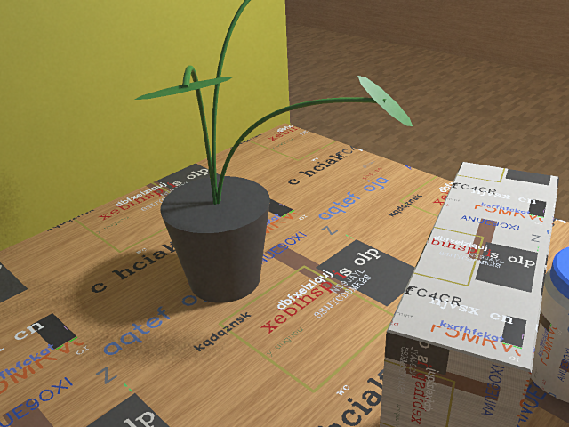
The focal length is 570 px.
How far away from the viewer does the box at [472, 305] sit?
24.3 centimeters
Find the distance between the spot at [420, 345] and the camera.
22.9 centimeters
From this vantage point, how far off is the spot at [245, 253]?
54.5 centimeters
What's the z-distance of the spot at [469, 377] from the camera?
22.6 centimeters
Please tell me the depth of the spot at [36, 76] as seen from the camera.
63.3 centimeters
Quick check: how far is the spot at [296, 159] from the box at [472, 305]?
61.2 centimeters
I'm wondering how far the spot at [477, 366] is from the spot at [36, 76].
57.9 centimeters
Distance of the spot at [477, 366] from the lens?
22.2 centimeters
